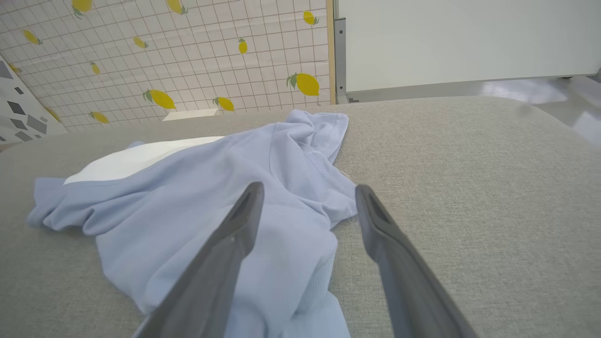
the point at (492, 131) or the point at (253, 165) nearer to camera The point at (253, 165).
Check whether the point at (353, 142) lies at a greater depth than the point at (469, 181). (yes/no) Yes.
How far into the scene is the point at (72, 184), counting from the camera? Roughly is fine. 0.23 m.
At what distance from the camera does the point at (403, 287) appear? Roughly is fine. 0.06 m.
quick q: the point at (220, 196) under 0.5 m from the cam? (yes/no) Yes.
